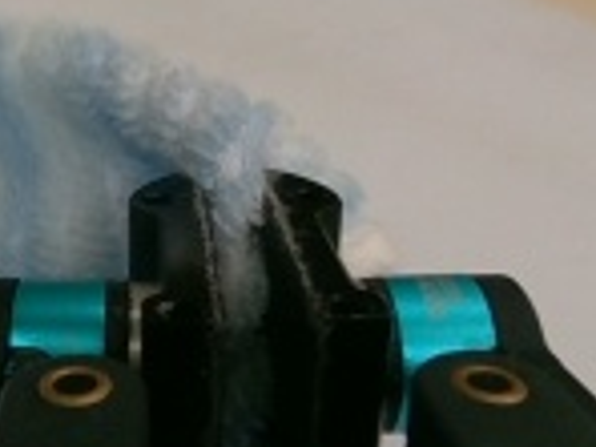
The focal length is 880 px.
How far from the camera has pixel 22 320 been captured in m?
0.078

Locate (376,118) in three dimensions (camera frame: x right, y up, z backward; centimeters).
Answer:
(1.8, 2.5, -21.8)

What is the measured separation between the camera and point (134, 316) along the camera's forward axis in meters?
0.080

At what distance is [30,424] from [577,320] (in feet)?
0.516

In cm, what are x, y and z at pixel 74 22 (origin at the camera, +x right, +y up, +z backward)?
(-5.6, 5.0, -21.2)

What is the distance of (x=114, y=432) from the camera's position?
0.199 ft

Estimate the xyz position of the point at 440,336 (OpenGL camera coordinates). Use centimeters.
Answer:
(1.3, -1.0, -8.4)

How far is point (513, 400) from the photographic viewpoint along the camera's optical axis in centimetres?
7.2

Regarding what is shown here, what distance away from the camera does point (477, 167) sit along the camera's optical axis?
0.217 m

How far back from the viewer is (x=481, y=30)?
24.6cm

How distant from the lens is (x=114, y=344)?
0.255ft

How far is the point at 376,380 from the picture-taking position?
3.15 inches

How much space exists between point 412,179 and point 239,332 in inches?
4.89

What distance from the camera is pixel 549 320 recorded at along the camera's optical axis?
19.6 centimetres
